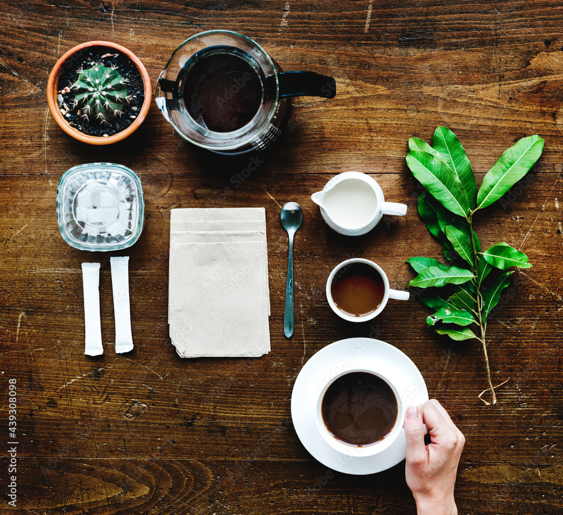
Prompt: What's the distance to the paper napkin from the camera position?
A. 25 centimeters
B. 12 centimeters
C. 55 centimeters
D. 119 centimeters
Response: C

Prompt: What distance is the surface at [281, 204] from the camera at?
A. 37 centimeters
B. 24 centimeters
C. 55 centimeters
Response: C

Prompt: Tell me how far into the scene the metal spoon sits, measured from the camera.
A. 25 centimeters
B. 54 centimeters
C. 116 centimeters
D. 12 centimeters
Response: B

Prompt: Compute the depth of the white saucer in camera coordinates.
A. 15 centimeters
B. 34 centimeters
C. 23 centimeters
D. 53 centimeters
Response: D

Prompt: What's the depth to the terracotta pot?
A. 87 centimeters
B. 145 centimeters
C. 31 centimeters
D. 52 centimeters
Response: D

